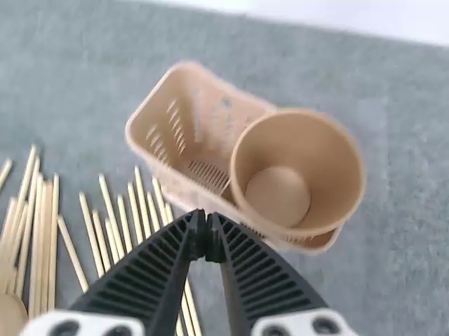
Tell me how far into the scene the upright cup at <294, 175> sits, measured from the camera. 25.2 cm.
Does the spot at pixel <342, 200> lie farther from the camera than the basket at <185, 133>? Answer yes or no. No.
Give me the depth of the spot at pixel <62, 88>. 37.6 cm.
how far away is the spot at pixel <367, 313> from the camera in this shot 33.1 cm.
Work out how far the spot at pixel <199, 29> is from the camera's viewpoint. 42.6 cm.
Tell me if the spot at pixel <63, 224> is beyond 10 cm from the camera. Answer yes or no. Yes.
